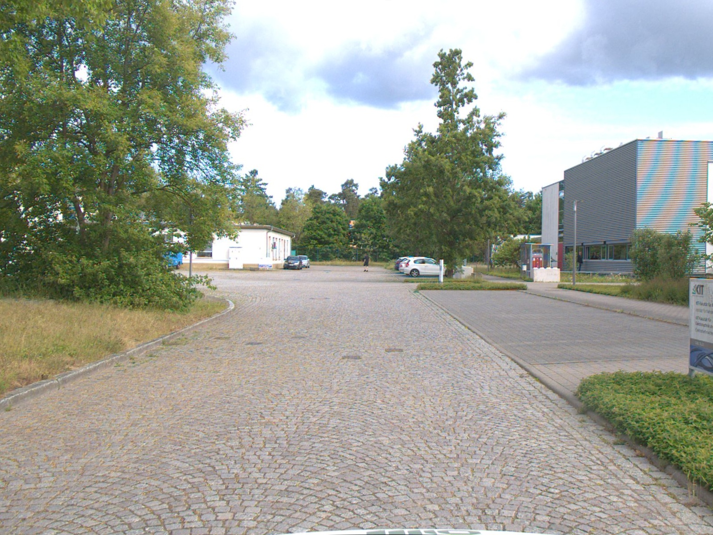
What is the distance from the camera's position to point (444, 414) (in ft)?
24.2

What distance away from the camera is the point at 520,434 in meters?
6.58

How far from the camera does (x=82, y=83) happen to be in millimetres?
15126

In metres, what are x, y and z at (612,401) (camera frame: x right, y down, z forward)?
(2.57, 1.28, 7.11)

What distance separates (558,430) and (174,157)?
507 inches

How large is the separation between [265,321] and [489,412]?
35.4 ft

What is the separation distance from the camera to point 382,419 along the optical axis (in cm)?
714

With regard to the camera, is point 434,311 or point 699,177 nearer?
point 434,311

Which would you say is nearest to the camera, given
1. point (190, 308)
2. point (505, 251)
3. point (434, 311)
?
point (190, 308)

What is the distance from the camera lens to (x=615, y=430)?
6763 millimetres

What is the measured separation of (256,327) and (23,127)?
20.1ft

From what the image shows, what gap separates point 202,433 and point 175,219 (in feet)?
34.1

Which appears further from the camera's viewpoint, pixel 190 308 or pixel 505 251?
pixel 505 251

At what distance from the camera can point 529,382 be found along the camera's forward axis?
31.6 feet

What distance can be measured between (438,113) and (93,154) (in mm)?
32088

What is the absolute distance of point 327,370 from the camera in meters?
10.2

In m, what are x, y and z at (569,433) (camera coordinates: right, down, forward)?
(2.01, 1.49, 6.71)

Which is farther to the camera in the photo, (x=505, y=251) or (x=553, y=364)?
(x=505, y=251)

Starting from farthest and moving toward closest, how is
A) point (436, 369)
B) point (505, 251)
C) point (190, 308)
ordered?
point (505, 251), point (190, 308), point (436, 369)

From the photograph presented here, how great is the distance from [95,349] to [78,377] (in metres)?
1.58

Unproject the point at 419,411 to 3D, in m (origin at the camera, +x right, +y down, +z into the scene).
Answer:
(0.67, 1.45, 7.60)

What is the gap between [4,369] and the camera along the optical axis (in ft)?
28.9

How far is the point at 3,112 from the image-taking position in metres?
14.3
